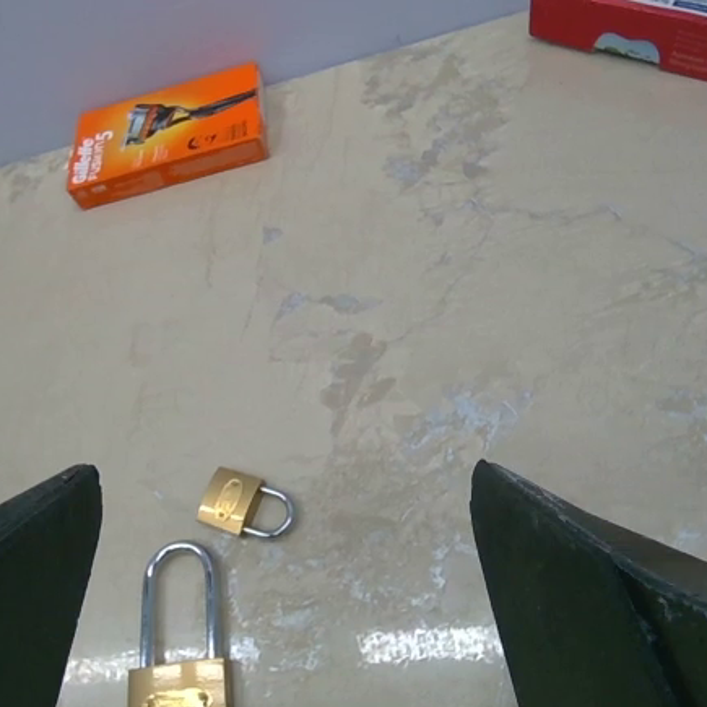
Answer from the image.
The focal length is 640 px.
To lose sight of the larger padlock at (181, 706) as quickly as possible by panning, which way should the camera go, right or left? right
When handing tools across in bottom-to-top image order, which of the larger padlock at (181, 706) or the smaller padlock at (234, 494) passes over first? the larger padlock
Viewing this photo on a small screen that starts at the top and scrolls down, which of the smaller padlock at (234, 494) or the larger padlock at (181, 706) comes into view first? the smaller padlock
